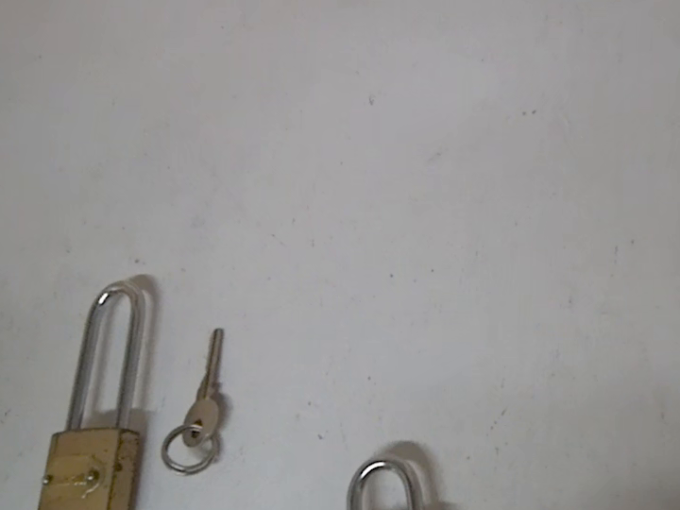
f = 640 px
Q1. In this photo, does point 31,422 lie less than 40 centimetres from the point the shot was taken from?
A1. yes

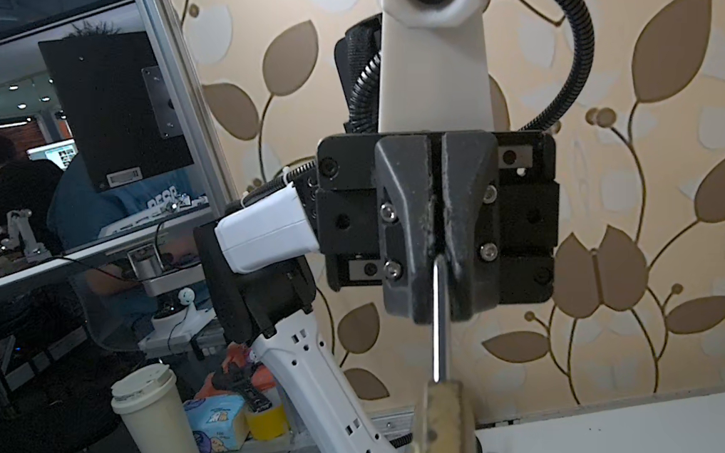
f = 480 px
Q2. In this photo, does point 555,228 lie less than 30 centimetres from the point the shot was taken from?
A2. yes

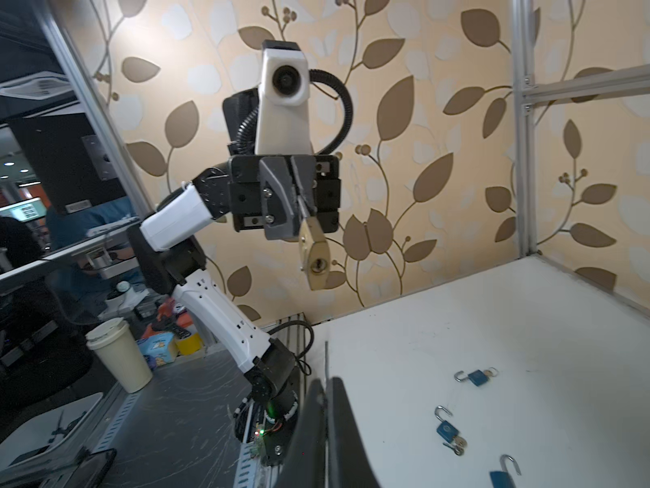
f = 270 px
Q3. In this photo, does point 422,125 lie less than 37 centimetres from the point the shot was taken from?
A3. no

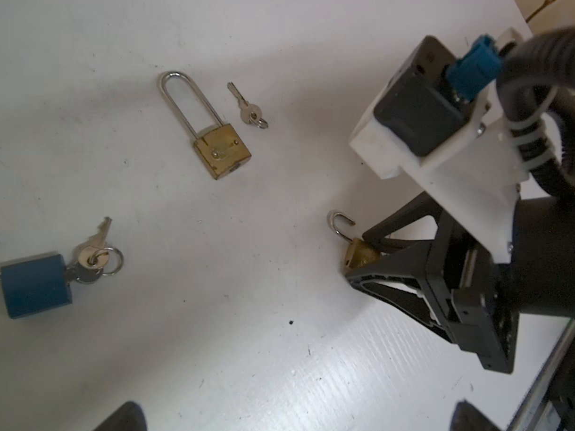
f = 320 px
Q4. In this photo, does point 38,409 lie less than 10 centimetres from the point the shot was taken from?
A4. no

